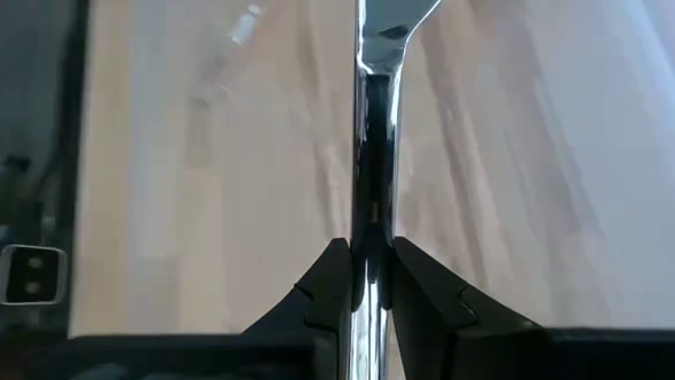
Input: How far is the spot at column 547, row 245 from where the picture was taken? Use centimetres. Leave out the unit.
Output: 24.1
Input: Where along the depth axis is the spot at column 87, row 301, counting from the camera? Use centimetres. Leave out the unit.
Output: 29.8
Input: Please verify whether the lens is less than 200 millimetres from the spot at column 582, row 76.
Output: No.
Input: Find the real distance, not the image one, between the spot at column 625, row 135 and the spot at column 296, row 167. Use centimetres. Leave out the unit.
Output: 23.1
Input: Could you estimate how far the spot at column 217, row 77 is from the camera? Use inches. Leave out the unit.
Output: 12.9
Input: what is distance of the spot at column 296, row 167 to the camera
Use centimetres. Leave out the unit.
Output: 29.1
